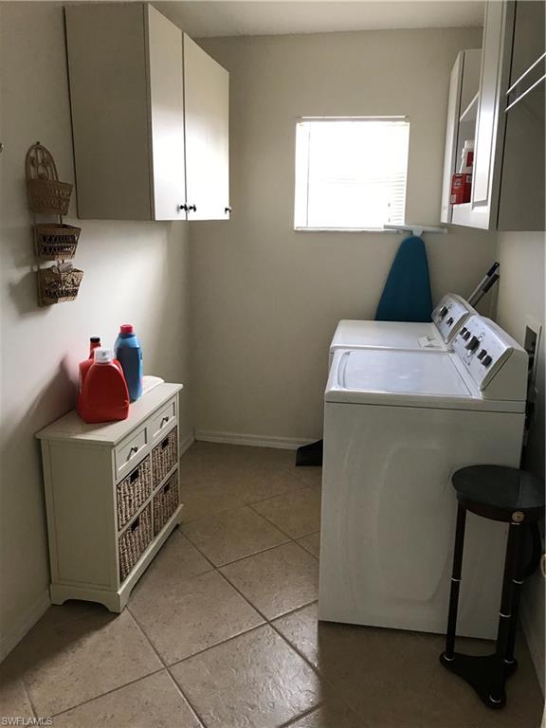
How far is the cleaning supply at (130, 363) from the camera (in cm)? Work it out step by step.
Opposite edges: (120, 328), (141, 394)
Physical size ~ 29.8 cm
Size in pixels = sqrt((141 - 120)**2 + (394 - 328)**2) = 69 px
Focal length ~ 590 px
Depth = focal length * physical size / size in pixels = 590 * 29.8 / 69 = 254.8 cm
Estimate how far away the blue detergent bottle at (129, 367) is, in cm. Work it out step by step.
Opposite edges: (120, 327), (141, 394)
Physical size ~ 29.9 cm
Size in pixels = sqrt((141 - 120)**2 + (394 - 327)**2) = 70 px
Depth = focal length * physical size / size in pixels = 590 * 29.9 / 70 = 252.0 cm
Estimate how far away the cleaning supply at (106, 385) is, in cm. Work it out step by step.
Opposite edges: (99, 346), (99, 423)
Physical size ~ 30.1 cm
Size in pixels = 423 - 346 = 77 px
Depth = focal length * physical size / size in pixels = 590 * 30.1 / 77 = 230.6 cm
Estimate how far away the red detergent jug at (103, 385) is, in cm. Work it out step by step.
Opposite edges: (99, 346), (99, 423)
Physical size ~ 30.1 cm
Size in pixels = 423 - 346 = 77 px
Depth = focal length * physical size / size in pixels = 590 * 30.1 / 77 = 230.6 cm
